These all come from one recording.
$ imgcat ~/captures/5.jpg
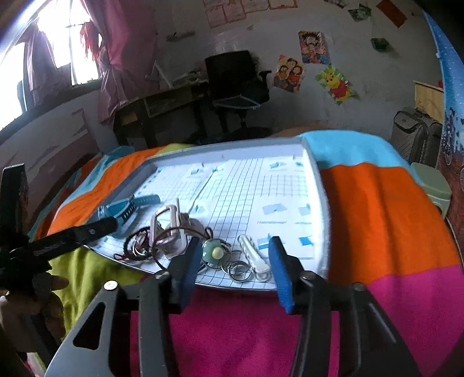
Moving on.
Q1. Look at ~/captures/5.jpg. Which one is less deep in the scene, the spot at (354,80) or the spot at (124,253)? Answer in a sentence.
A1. The spot at (124,253) is nearer.

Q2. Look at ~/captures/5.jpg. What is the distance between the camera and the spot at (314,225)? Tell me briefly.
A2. Around 168 mm.

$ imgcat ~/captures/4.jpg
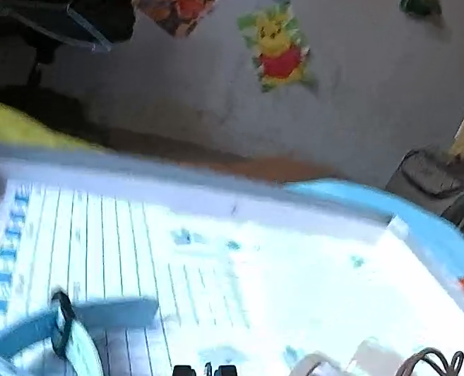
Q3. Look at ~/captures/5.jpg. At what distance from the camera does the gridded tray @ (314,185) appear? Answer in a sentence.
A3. I'd estimate 190 mm.

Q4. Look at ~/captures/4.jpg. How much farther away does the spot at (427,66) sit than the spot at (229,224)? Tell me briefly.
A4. Looks like 1779 mm.

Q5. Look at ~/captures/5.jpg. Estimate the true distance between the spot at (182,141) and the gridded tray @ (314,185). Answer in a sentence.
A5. That's roughly 1858 mm.

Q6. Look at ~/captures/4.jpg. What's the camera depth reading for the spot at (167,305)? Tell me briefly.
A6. Around 221 mm.

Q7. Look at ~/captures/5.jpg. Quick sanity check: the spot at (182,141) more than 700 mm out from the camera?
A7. yes

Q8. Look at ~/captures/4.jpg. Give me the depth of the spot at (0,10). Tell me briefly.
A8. 1066 mm or so.

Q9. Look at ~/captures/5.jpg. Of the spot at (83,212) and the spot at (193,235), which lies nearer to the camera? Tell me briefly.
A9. Should be the spot at (193,235).

